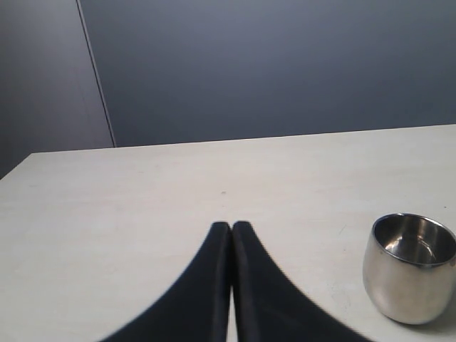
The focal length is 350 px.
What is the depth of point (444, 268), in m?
0.295
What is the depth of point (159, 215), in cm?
51.7
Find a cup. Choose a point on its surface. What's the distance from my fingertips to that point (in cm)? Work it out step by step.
Where the fingertips would meet: at (231, 248), depth ≈ 12.0 cm
Cup: at (412, 268), depth ≈ 29.9 cm
Forward = object depth − fingertip depth = 29.9 − 12.0 = 17.9 cm
Right of the fingertips ≈ 15.5 cm
Down from the fingertips ≈ 6.4 cm
Distance = √(forward² + right² + down²) = √(17.9² + 15.5² + 6.4²) = 24.5 cm
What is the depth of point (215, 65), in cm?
91.5
